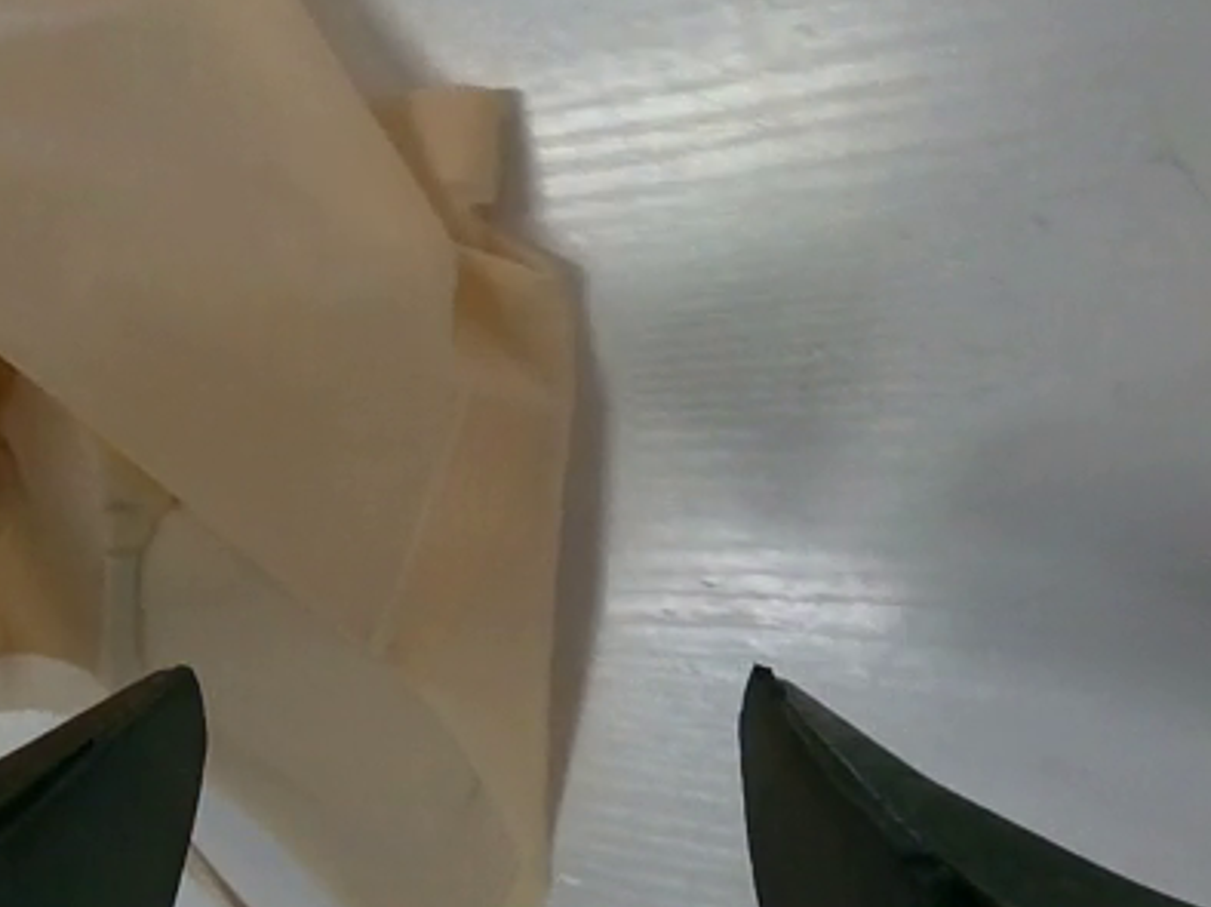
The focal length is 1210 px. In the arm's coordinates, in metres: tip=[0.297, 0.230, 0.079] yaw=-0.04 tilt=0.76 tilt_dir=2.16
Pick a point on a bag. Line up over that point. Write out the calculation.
Bag: pixel (272, 388)
Going straight down, the gripper lands at: (678, 566)
Gap right in the image: about -0.056 m
Gap up in the image: about 0.030 m
Image right, in the arm's axes = (cos(yaw), sin(yaw)) = (cos(-0.04), sin(-0.04)) = (0.999, -0.040)
Image up, in the arm's axes = (-sin(yaw), cos(yaw)) = (0.040, 0.999)
Move = gap right * image right + gap up * image up = -0.056 * (0.999, -0.040) + 0.030 * (0.040, 0.999) = (-0.055, 0.032) m
Goal = tip + move = (0.297, 0.230) + (-0.055, 0.032) = (0.242, 0.262) m
Distance to move = sqrt((-0.055)^2 + 0.032^2) = 0.064 m
Lined up before moving (within 0.02 m)? 0.064 >= 0.02, so no
